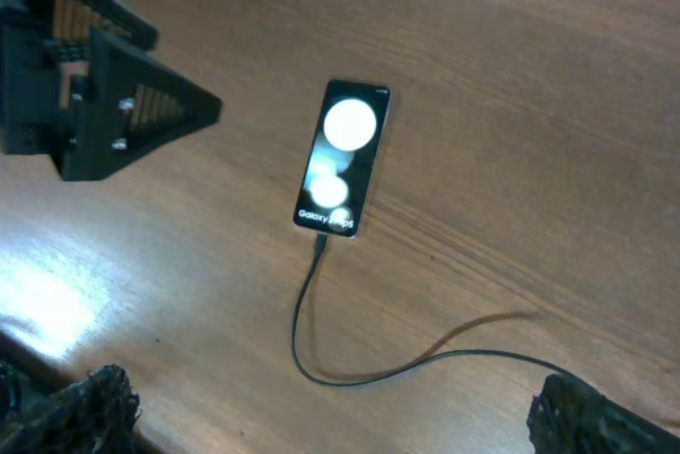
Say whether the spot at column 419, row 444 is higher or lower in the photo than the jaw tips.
lower

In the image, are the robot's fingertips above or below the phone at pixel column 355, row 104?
below

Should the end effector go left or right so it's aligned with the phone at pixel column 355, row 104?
right

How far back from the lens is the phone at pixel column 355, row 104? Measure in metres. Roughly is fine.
0.46

